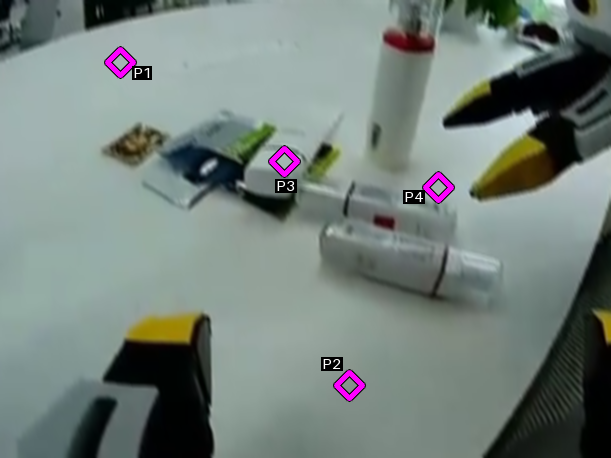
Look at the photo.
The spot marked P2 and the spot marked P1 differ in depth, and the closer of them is the spot marked P2.
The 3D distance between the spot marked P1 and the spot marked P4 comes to 23.9 in.
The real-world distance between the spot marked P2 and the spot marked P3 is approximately 6.8 in.
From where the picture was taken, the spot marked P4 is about 12.2 in away.
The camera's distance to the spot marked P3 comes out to 10.7 in.
